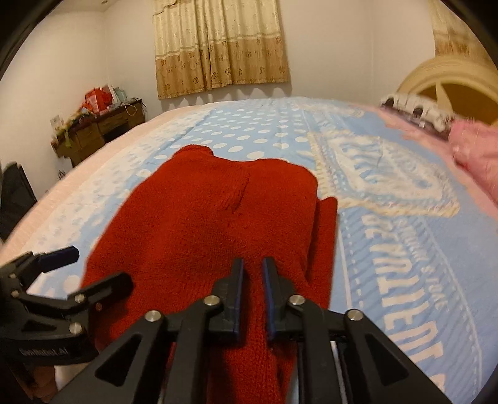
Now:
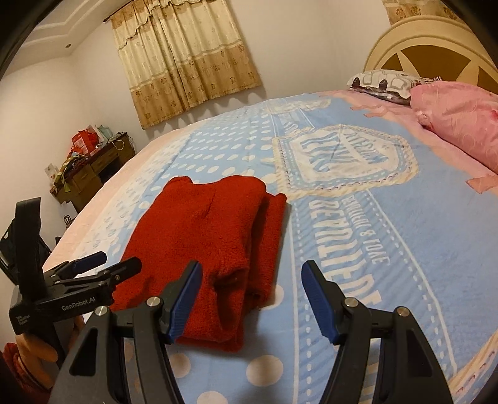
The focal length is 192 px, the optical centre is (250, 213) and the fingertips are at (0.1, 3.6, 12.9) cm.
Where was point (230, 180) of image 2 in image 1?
[270, 163]
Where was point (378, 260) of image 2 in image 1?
[440, 305]
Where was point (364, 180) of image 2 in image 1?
[414, 204]
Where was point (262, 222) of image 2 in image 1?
[313, 229]
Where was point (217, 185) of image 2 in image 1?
[252, 166]
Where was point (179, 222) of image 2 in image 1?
[193, 199]
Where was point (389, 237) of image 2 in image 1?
[446, 278]
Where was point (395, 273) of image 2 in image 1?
[453, 321]
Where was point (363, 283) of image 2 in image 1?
[425, 331]
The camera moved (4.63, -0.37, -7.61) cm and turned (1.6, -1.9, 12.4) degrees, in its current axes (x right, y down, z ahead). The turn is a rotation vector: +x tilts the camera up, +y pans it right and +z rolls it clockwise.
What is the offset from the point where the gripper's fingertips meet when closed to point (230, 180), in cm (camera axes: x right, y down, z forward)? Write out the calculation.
In image 1: (270, 163)
Lens distortion: small
Without the rotation = (270, 163) rotated by (-1.6, 1.9, -12.4) degrees = (266, 165)
Disparity in x = 266 - 230 = 36 px
Pixels from centre = 266 - 250 = 16 px
Depth = (focal length × move right - pixels from centre × move ahead) / disparity = (192 × 4.63 - 16 × (-7.61)) / 36 = (888.96 - (-121.76)) / 36 = 1010.72 / 36 = 28.1 cm
Right of the camera ≈ -3.0 cm
Down from the camera ≈ -5.0 cm
Offset = (right, down, depth) - fingertips = (-3.0, -5.0, 28.1) - (0.1, 3.6, 12.9) = (-3.1, -8.6, 15.2) cm
Between the fingers? no
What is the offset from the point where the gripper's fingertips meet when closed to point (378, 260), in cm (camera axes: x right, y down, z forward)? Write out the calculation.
In image 1: (440, 305)
Lens distortion: too large to triangulate
Depth ≈ 15.3 cm
Right of the camera ≈ 12.5 cm
Down from the camera ≈ 4.6 cm
Offset = (right, down, depth) - fingertips = (12.5, 4.6, 15.3) - (0.1, 3.6, 12.9) = (12.4, 1.0, 2.4) cm
Between the fingers? no
